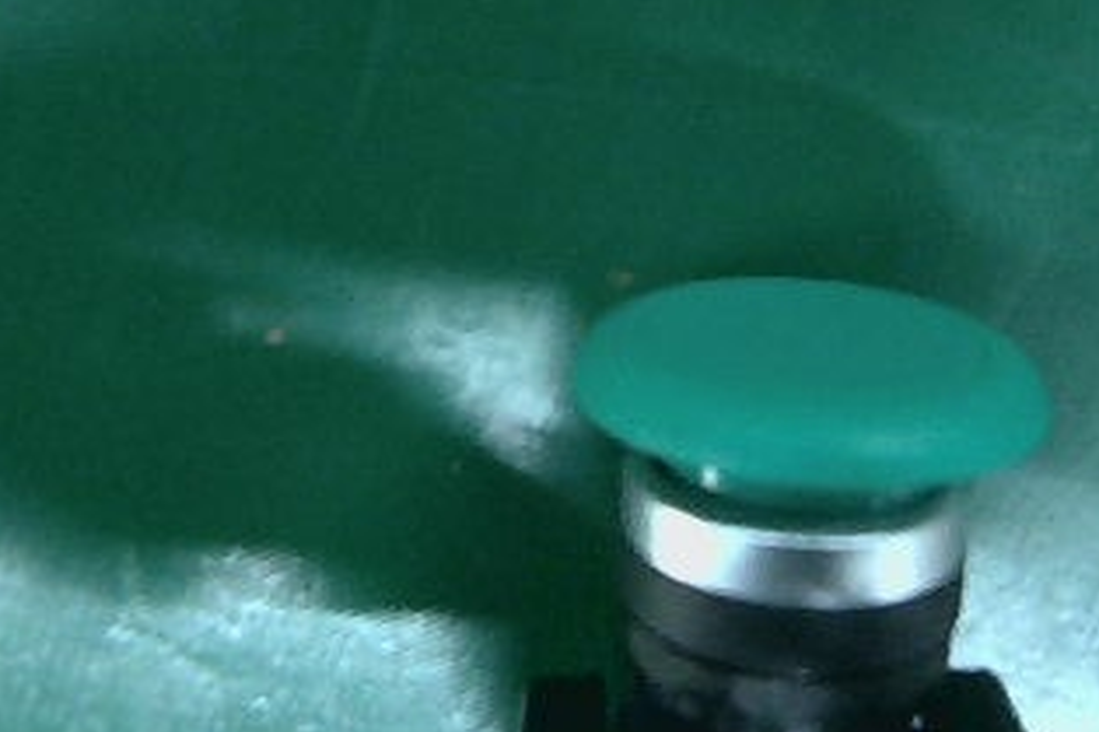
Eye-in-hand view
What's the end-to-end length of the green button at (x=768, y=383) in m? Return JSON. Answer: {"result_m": 0.039}
